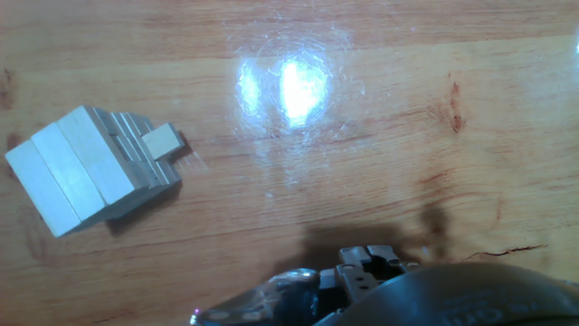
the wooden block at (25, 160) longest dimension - 8 centimeters
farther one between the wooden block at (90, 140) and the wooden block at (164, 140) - The wooden block at (164, 140)
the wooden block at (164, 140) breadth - 3 centimeters
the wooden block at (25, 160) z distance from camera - 31 centimeters
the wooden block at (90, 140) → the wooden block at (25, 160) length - 5 centimeters
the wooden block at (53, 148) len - 7 centimeters
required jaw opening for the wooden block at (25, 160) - 2 centimeters
